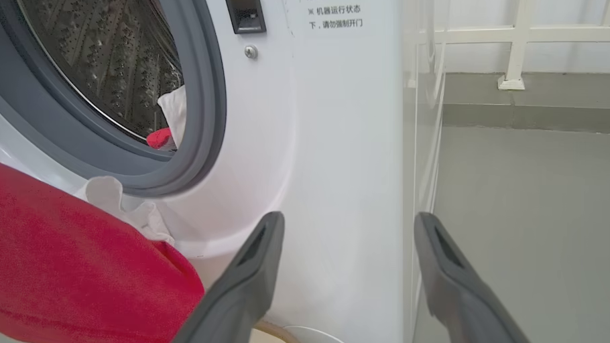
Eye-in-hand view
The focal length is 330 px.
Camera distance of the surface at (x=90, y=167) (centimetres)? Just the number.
40.1
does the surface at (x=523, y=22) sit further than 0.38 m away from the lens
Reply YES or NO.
YES
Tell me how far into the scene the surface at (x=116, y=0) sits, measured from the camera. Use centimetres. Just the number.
62.5
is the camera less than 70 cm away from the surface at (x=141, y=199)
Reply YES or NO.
YES
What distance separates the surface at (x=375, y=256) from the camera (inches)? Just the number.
10.5
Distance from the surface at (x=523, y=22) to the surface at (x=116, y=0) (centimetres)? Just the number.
98.6
